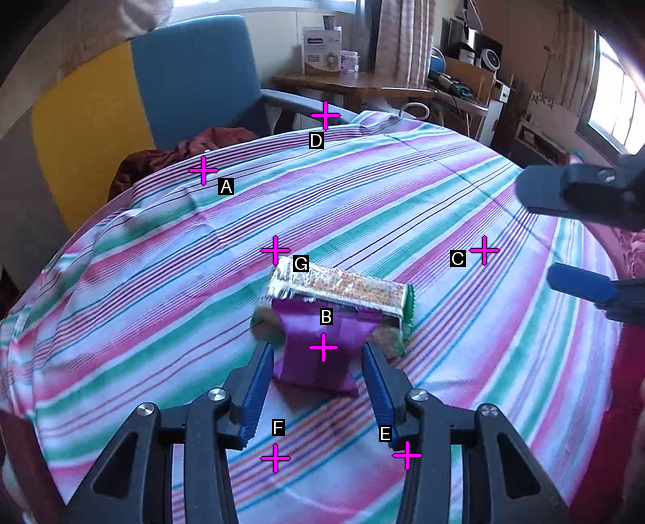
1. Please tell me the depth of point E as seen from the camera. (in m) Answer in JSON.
{"value_m": 0.116}
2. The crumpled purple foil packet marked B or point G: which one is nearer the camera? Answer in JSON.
{"value": "crumpled purple foil packet marked B"}
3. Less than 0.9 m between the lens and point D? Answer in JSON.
{"value": true}
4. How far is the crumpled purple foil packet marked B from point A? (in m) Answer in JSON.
{"value_m": 0.269}
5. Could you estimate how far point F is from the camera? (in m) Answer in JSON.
{"value_m": 0.117}
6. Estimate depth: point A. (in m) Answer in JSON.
{"value_m": 0.266}
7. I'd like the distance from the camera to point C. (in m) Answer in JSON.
{"value_m": 0.212}
